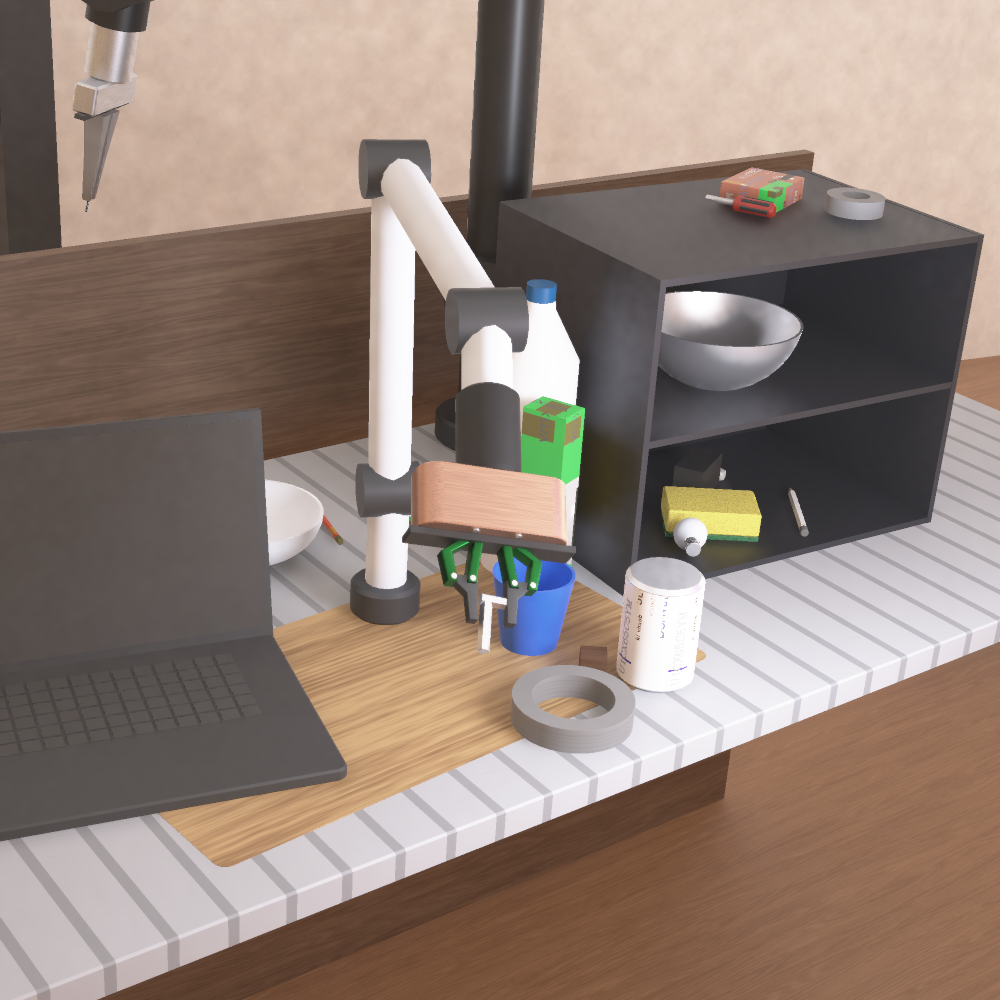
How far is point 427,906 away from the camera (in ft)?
8.68

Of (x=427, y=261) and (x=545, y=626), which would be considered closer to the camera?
(x=427, y=261)

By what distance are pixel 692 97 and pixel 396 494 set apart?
2.99 m

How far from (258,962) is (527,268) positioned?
117.8 centimetres

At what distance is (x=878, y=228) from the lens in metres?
1.85

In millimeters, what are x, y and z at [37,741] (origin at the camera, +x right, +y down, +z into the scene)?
(-392, 205, 1455)

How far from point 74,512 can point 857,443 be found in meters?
0.97

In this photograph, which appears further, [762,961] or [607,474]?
[762,961]

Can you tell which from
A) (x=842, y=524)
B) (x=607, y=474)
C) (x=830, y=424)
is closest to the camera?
(x=607, y=474)

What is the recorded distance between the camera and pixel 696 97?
14.425 ft

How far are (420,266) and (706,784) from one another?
1209 mm

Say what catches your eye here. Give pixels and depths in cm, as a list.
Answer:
- cup (537,609): 163.0 cm
- laptop (142,626): 159.3 cm

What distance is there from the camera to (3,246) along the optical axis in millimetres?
2664

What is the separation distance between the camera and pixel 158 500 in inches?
61.93

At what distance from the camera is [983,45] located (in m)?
4.74

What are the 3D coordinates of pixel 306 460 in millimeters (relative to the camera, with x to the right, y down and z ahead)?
(-231, -47, 2049)

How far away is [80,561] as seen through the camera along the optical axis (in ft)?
5.11

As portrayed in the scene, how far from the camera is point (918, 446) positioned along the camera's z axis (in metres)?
1.98
